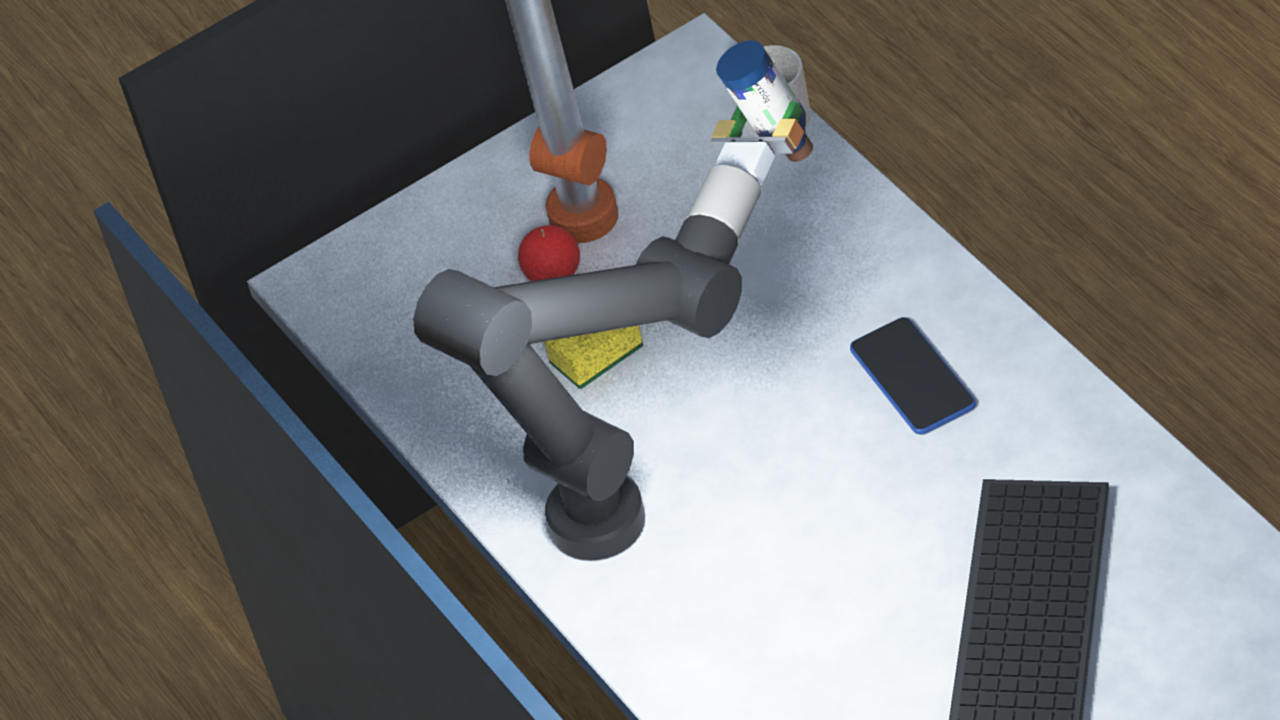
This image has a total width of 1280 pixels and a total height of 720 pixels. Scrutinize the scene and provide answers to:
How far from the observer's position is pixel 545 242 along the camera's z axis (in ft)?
14.361

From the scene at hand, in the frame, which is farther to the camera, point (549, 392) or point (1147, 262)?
point (1147, 262)

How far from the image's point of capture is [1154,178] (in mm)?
5363

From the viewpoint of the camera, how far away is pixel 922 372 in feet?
13.900

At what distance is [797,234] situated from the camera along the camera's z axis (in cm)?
441.1

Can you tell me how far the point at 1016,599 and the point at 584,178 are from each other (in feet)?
2.375

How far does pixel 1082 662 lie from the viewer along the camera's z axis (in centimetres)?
394.3

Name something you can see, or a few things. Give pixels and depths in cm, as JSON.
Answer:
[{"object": "phone", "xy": [912, 375], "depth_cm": 423.6}, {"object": "bottle", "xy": [760, 91], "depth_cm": 408.7}]

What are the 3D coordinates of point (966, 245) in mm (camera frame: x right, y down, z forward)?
(437, -153, 5336)

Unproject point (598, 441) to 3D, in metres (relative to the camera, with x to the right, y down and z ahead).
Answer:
(-0.042, 0.083, 4.045)

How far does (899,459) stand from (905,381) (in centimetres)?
10.1

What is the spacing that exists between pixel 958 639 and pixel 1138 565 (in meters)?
0.199

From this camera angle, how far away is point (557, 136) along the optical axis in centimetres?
434.7

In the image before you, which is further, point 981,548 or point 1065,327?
point 1065,327

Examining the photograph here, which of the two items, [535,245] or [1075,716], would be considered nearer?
[1075,716]

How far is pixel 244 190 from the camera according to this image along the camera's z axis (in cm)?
465.7

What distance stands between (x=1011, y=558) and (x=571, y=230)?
0.693 m

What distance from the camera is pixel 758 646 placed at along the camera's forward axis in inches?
158.98
